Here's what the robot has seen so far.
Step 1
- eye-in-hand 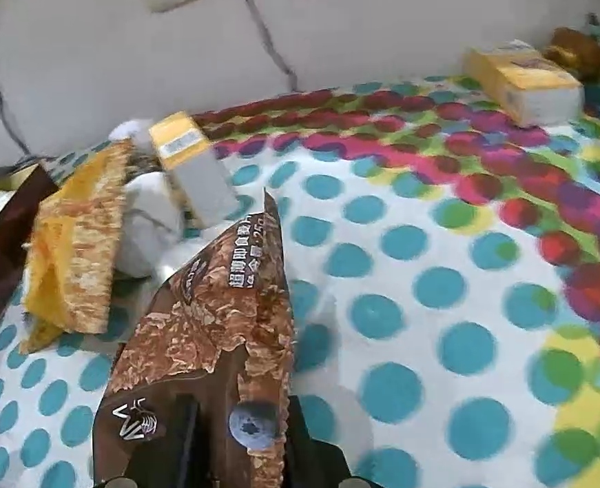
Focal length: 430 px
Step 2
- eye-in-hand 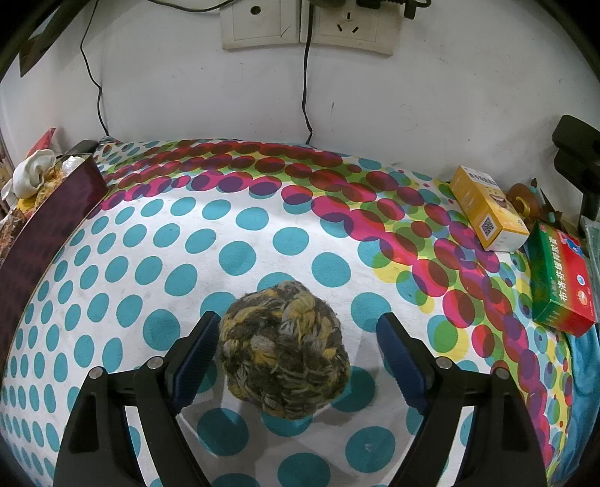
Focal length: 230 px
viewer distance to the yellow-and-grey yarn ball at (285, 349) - 6.9 cm.
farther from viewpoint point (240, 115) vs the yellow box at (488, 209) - Point (240, 115).
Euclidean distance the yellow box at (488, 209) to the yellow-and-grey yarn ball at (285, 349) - 19.1 cm.
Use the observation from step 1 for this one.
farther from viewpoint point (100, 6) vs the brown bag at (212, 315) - Point (100, 6).
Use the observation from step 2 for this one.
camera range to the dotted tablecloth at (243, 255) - 14.6 cm.
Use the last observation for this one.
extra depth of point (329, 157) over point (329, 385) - 15.3 cm.
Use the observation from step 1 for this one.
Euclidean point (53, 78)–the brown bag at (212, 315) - 43.6 cm.
